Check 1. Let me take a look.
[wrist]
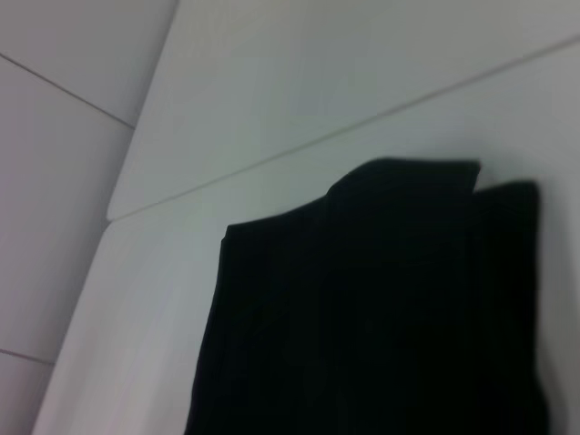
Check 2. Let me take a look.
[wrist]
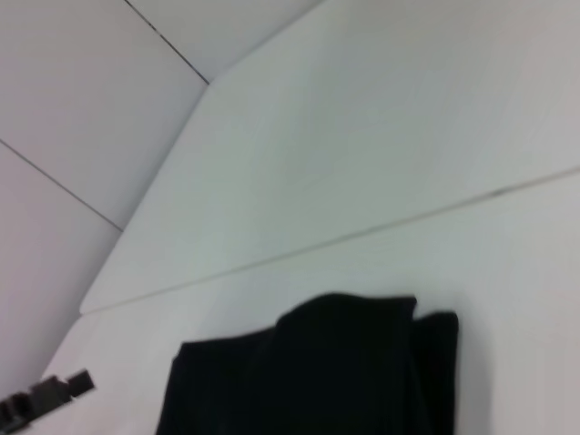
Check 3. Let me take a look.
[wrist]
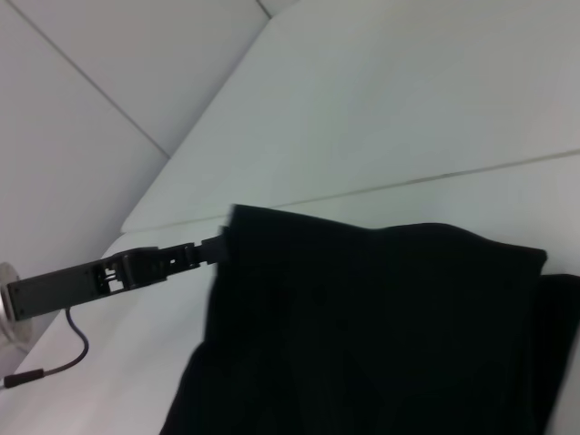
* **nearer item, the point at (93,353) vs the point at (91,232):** The point at (93,353)
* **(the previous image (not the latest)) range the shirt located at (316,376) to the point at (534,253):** 168 millimetres
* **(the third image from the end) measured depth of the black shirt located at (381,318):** 327 millimetres
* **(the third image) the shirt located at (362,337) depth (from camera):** 370 millimetres
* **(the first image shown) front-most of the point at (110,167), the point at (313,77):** The point at (313,77)
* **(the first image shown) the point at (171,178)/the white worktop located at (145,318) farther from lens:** The point at (171,178)
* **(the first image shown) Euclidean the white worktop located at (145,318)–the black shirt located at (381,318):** 352 millimetres
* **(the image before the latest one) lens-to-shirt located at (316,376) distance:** 392 millimetres
